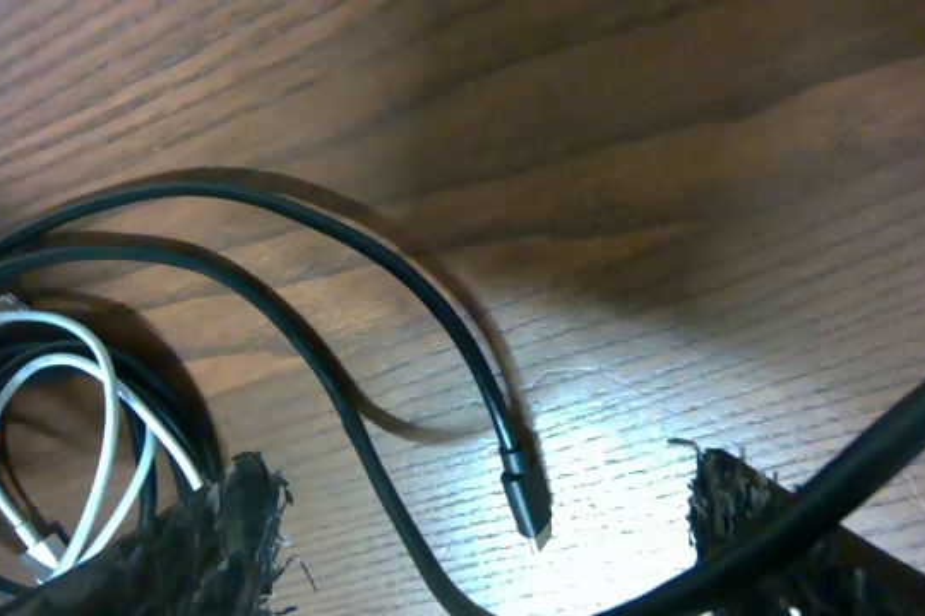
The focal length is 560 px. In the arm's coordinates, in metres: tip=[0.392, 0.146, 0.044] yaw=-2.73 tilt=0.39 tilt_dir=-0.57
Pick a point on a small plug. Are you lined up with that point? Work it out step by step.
Small plug: at (521, 478)
Spot straight below the gripper: (515, 423)
Offset right in the image ≈ 0.003 m
Offset up in the image ≈ -0.014 m
Image right, in the arm's axes = (cos(yaw), sin(yaw)) = (cos(-2.73), sin(-2.73)) = (-0.916, -0.400)
Image up, in the arm's axes = (-sin(yaw), cos(yaw)) = (0.400, -0.916)
Move = offset right × image right + offset up × image up = 0.003 × (-0.916, -0.400) + (-0.014) × (0.400, -0.916) = (-0.008, 0.012) m
Target = tip + move = (0.392, 0.146) + (-0.008, 0.012) = (0.384, 0.158) m
Distance to move = √((-0.008)² + 0.012²) = 0.014 m
Lined up (within 0.02 m)? 0.014 < 0.02, so yes
